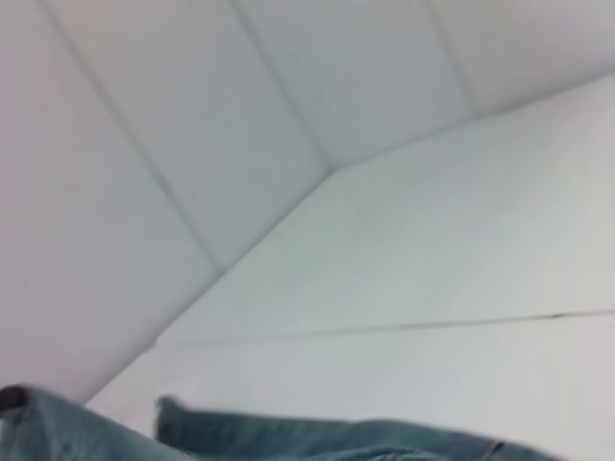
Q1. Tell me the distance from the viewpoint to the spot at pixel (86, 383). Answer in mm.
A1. 911 millimetres

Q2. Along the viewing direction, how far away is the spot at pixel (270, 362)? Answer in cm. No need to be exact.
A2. 67 centimetres

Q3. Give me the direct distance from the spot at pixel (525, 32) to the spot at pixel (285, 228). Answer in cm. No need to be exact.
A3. 54 centimetres

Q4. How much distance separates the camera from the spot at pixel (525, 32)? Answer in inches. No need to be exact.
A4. 36 inches

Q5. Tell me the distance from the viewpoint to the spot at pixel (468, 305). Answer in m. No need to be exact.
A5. 0.54 metres

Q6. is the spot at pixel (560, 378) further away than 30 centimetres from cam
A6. Yes

